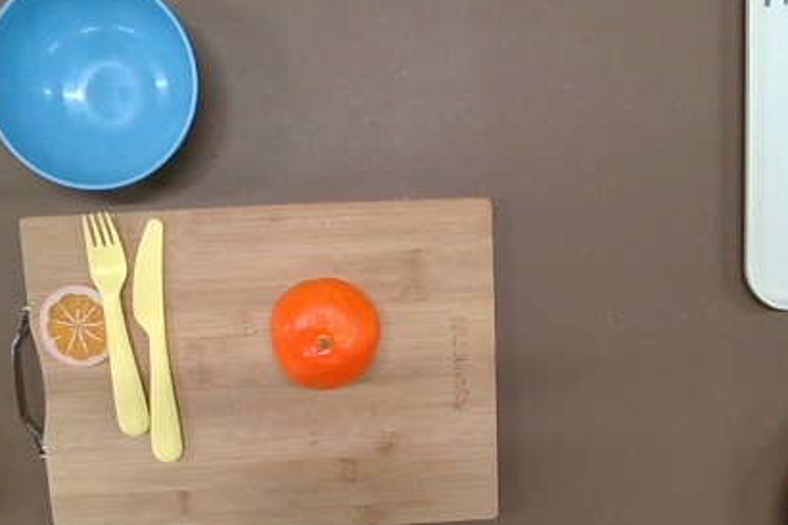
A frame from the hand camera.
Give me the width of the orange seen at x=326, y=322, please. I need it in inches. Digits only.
2.8
